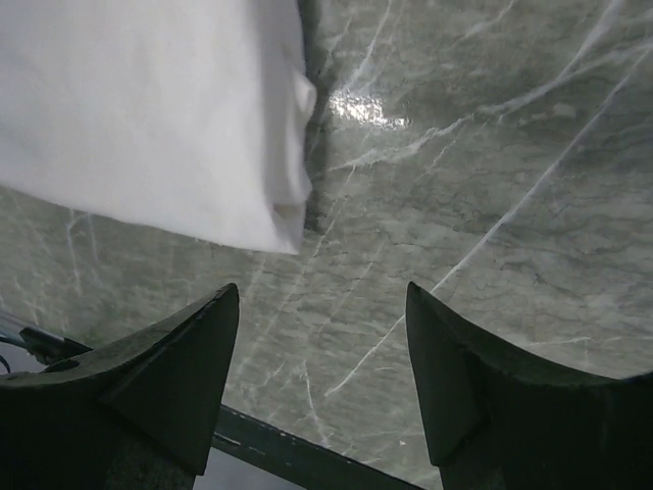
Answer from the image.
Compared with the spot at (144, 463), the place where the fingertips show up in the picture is higher.
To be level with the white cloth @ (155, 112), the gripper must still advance 9.6 cm.
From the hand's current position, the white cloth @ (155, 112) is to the left.
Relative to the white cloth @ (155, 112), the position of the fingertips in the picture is lower.
